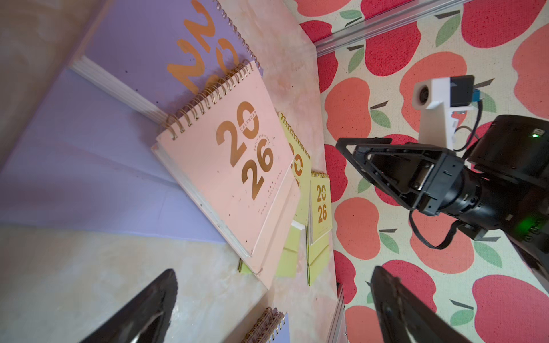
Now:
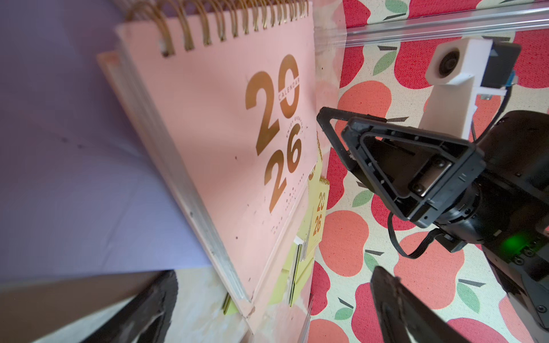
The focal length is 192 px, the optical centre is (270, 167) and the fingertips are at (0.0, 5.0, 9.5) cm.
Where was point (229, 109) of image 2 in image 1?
[209, 149]
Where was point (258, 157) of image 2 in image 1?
[233, 168]
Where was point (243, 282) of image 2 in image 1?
[242, 243]
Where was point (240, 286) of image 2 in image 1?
[241, 246]
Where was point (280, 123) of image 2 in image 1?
[246, 143]
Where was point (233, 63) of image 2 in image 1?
[205, 126]
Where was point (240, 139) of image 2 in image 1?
[218, 161]
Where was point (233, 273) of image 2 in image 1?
[234, 236]
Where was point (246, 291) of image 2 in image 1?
[246, 250]
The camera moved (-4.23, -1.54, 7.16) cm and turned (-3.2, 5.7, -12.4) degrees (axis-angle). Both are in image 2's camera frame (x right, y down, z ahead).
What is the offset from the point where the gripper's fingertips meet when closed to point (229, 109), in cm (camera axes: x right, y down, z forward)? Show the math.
In image 1: (209, 149)
Lens distortion: small
With the camera's turn undone = (209, 149) rotated by (3.2, -5.7, 12.4) degrees = (194, 122)
Shift in x = 194 - 229 = -35 px
Pixels from centre = 194 - 270 = -76 px
Depth = (focal length × move right - pixels from centre × move ahead) / shift = (192 × (-4.23) - (-76) × 7.16) / (-35) = (-812.16 - (-544.16)) / (-35) = -268 / (-35) = 7.7 cm
Right of the camera = (x - centre x) × depth / focal length = (229 - 270) × 7.7 / 192 = -1.6 cm
Down from the camera = (y - centre y) × depth / focal length = (109 - 167) × 7.7 / 192 = -2.3 cm
From the fingertips = (right, down, depth) - fingertips = (-1.6, -2.3, 7.7) - (0.0, 5.0, 9.5) = (-1.6, -7.3, -1.8) cm
Between the fingers? no
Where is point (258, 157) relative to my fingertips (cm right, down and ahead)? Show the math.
In image 1: (233, 168)
Lens distortion: small
With the camera's turn undone = (233, 168) rotated by (3.2, -5.7, 12.4) degrees = (215, 147)
Shift in x = 215 - 258 = -43 px
Pixels from centre = 215 - 270 = -55 px
Depth = (focal length × move right - pixels from centre × move ahead) / shift = (192 × (-4.23) - (-55) × 7.16) / (-43) = (-812.16 - (-393.8)) / (-43) = -418.36 / (-43) = 9.7 cm
Right of the camera = (x - centre x) × depth / focal length = (258 - 270) × 9.7 / 192 = -0.6 cm
Down from the camera = (y - centre y) × depth / focal length = (157 - 167) × 9.7 / 192 = -0.5 cm
From the fingertips = (right, down, depth) - fingertips = (-0.6, -0.5, 9.7) - (0.0, 5.0, 9.5) = (-0.6, -5.5, 0.2) cm
Between the fingers? no
